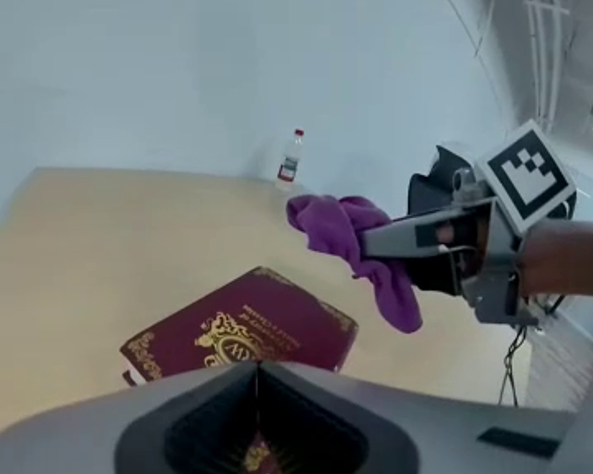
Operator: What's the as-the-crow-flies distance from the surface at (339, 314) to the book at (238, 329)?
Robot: 13.8 cm
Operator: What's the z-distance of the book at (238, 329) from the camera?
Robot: 23.8 cm
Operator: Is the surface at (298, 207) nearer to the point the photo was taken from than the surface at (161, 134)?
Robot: yes
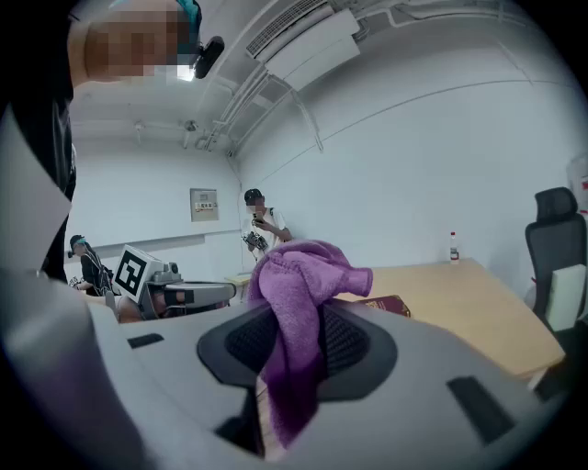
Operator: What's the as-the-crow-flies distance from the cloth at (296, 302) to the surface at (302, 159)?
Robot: 174.8 cm
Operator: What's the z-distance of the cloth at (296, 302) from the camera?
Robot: 8.6 cm
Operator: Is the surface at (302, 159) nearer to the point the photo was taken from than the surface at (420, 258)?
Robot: no
